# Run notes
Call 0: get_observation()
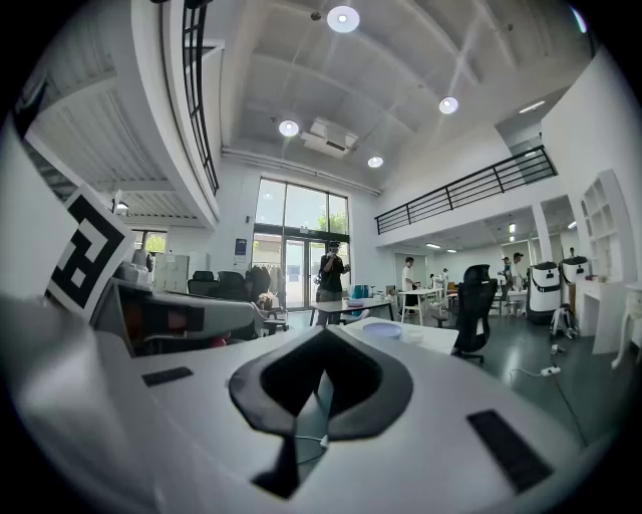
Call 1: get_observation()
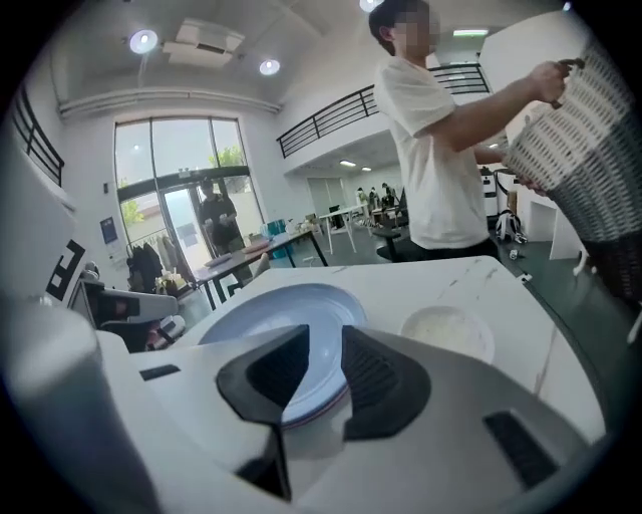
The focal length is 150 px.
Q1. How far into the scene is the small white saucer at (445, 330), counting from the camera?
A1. about 0.14m

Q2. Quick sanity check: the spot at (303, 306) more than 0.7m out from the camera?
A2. no

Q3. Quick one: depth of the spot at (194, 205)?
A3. about 2.84m

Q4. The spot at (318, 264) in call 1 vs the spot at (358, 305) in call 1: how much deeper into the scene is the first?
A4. about 2.42m

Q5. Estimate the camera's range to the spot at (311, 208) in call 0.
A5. about 5.34m

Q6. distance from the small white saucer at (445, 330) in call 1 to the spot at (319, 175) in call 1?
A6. about 6.96m

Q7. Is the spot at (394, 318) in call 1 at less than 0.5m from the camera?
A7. yes

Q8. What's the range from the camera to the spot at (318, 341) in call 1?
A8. about 0.21m

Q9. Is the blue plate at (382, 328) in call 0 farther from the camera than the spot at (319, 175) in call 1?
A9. no

